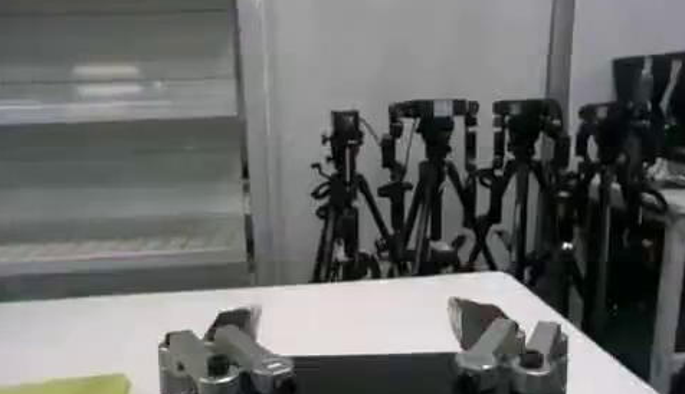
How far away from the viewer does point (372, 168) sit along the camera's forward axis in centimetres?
173.6

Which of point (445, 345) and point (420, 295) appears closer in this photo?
point (445, 345)

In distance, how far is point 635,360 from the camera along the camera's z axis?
1467 mm

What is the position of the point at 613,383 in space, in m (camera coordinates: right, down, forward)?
(0.277, 0.190, 0.472)

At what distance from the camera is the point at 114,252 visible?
47.32 inches

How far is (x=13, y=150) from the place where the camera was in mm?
1479

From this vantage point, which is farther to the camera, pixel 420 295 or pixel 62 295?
pixel 62 295

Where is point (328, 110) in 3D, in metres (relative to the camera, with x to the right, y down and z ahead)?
(-0.049, -0.311, 1.730)

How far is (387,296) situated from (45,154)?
1.291 meters

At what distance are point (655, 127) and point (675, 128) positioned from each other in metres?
0.367

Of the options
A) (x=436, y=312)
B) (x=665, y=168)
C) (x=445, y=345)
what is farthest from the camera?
(x=665, y=168)

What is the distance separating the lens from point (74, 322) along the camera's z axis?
0.660 meters

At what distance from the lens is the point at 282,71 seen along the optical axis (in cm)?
169.0

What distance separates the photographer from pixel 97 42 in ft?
4.897

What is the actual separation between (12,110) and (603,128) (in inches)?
61.41

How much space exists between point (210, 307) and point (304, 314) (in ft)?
0.477

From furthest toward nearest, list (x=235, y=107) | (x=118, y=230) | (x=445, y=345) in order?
1. (x=118, y=230)
2. (x=235, y=107)
3. (x=445, y=345)

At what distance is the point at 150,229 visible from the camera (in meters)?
1.397

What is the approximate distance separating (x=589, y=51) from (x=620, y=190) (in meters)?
0.715

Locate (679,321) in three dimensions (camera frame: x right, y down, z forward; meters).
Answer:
(1.043, 0.384, 1.434)

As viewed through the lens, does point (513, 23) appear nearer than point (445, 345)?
No

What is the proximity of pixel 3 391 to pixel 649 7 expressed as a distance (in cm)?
219.7

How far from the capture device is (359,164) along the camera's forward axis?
1.748 meters
